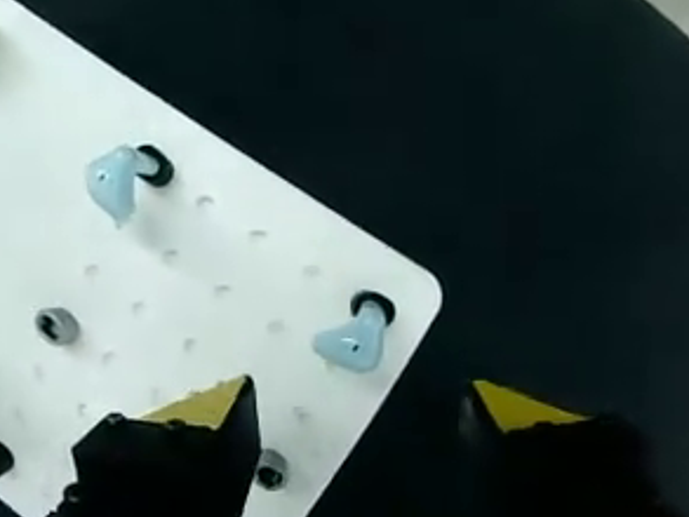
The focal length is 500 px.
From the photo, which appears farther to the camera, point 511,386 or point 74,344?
point 511,386

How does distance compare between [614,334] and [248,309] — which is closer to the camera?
[248,309]

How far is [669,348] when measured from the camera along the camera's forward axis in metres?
0.18

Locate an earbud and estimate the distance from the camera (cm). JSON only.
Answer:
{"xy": [351, 344], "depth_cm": 12.1}

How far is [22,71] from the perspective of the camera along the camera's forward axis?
144mm

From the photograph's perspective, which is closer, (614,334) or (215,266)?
(215,266)

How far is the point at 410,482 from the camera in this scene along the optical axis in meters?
0.16

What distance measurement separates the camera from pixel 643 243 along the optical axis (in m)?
0.18

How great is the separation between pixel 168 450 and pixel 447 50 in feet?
0.52

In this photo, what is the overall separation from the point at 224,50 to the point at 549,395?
17.2cm

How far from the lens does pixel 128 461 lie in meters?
0.08

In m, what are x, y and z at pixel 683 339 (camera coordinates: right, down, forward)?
(0.145, 0.040, 0.177)

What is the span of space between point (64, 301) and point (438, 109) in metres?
0.14

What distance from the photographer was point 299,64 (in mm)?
163

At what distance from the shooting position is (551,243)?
17.1cm

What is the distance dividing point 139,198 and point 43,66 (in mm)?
65

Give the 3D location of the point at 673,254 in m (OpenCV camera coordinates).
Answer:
(0.139, 0.002, 0.178)

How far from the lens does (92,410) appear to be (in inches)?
5.63
